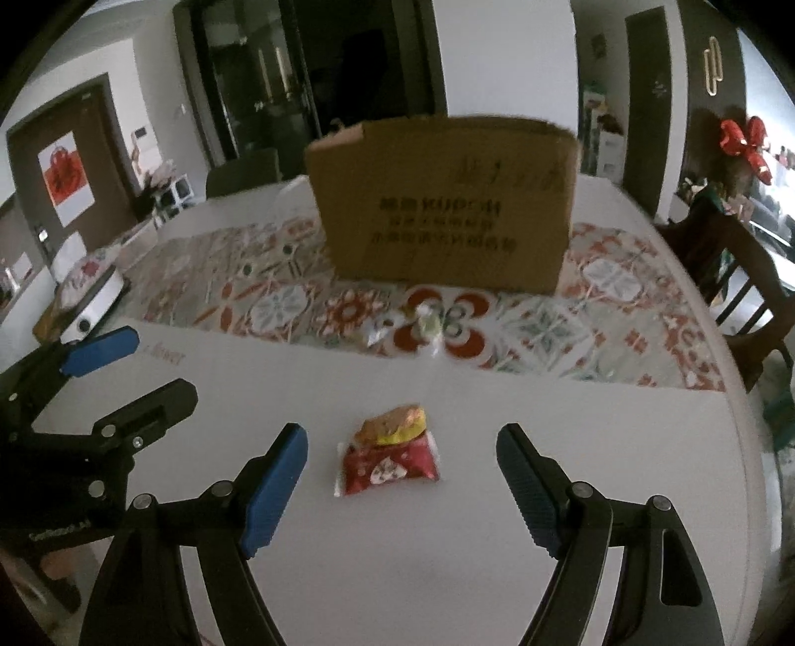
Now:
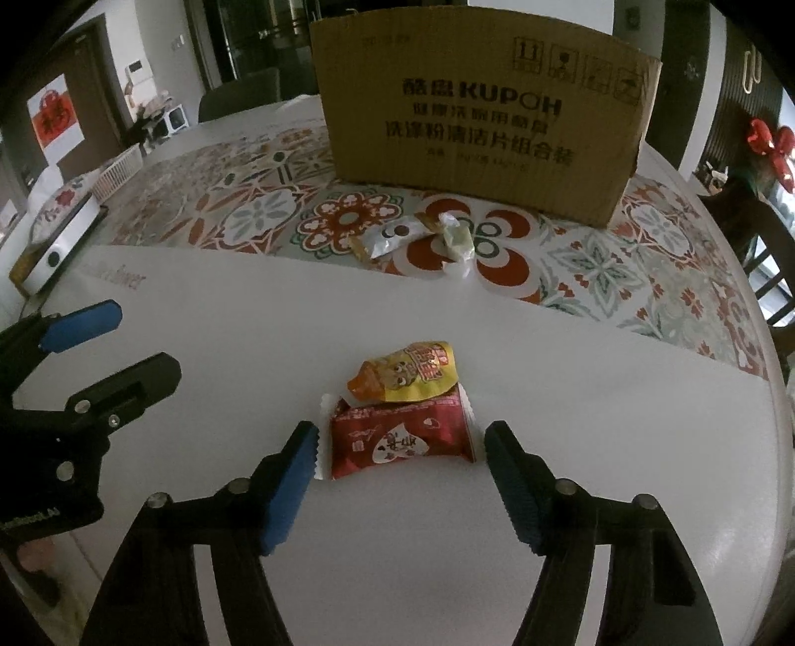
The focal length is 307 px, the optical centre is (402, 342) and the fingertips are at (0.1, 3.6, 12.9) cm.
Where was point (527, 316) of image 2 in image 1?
[481, 379]
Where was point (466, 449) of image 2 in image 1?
[433, 473]
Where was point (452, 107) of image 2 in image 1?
[418, 218]
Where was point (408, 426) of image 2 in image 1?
[392, 458]
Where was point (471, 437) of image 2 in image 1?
[437, 465]
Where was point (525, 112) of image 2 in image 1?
[474, 214]
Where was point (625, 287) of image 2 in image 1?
[567, 343]
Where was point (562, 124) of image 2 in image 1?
[503, 219]
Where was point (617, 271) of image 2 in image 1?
[561, 330]
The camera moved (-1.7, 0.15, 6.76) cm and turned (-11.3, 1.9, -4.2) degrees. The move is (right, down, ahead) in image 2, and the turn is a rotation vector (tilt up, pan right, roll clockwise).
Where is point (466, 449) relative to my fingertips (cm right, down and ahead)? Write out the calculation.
In image 1: (433, 473)
Lens distortion: small
With the camera's turn undone = (433, 473) rotated by (11.3, -1.9, 4.2) degrees = (414, 407)
Shift in x = 414 - 466 = -52 px
Pixels from centre = 414 - 402 = 12 px
Depth = (focal length * move right - pixels from centre * move ahead) / shift = (307 * (-1.7) - 12 * 6.76) / (-52) = (-521.9 - 81.12) / (-52) = -603.02 / (-52) = 11.6 cm
Right of the camera ≈ 2.6 cm
Down from the camera ≈ 4.3 cm
Offset = (right, down, depth) - fingertips = (2.6, 4.3, 11.6) - (0.1, 3.6, 12.9) = (2.5, 0.7, -1.3) cm
Between the fingers? maybe
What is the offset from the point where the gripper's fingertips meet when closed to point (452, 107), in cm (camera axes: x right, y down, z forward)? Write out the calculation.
In image 1: (418, 218)
Lens distortion: too large to triangulate
Estimated depth ≈ 15.4 cm
Right of the camera ≈ 3.2 cm
Down from the camera ≈ -15.2 cm
Offset = (right, down, depth) - fingertips = (3.2, -15.2, 15.4) - (0.1, 3.6, 12.9) = (3.1, -18.8, 2.5) cm
Between the fingers? no
